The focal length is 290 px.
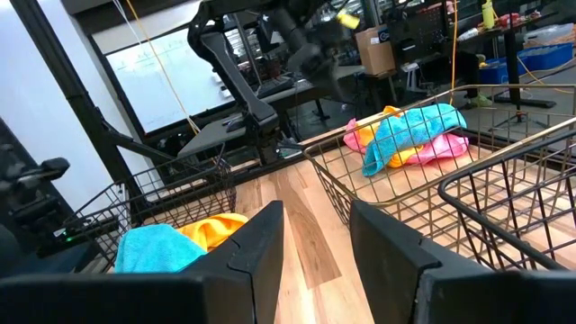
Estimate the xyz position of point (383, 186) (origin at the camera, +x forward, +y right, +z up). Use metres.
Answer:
(0.508, 0.154, -0.043)

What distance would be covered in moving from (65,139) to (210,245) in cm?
267.5

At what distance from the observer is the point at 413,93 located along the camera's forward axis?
8.424ft

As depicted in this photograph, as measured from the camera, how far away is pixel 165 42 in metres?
3.293

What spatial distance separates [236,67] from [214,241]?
1.434 ft

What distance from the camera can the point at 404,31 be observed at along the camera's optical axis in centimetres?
235.3

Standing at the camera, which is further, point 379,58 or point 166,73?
point 166,73

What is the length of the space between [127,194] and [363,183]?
0.569 m

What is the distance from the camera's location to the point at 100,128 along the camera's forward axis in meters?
0.654

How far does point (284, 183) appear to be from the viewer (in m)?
0.673

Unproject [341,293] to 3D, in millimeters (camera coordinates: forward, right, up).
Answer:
(320, 51, -144)

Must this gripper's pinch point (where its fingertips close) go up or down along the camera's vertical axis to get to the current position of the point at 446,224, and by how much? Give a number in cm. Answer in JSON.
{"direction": "down", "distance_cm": 5.9}

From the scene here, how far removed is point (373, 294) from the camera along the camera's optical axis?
0.083 m

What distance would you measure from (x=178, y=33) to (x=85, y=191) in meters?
1.933

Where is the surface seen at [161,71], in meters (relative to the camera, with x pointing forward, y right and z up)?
(3.367, -1.535, 1.042)

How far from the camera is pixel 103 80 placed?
309.9 centimetres

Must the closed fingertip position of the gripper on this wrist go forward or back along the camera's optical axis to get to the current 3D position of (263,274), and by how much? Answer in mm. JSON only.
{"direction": "back", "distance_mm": 43}

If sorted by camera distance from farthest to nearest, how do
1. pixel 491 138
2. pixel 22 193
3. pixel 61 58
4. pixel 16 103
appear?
1. pixel 16 103
2. pixel 22 193
3. pixel 61 58
4. pixel 491 138

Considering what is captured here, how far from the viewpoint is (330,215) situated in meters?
0.475

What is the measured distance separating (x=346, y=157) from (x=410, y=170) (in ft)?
0.609

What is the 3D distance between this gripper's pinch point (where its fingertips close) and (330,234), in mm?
333

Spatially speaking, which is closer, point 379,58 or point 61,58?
point 61,58

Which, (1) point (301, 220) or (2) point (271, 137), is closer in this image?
(1) point (301, 220)

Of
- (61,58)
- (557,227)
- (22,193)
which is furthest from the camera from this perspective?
(22,193)

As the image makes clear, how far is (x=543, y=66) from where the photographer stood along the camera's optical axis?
10.789ft

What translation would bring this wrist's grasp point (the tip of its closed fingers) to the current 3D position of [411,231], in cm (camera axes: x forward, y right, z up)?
(-3.1, 2.1, 0.0)

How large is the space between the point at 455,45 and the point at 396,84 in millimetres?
557
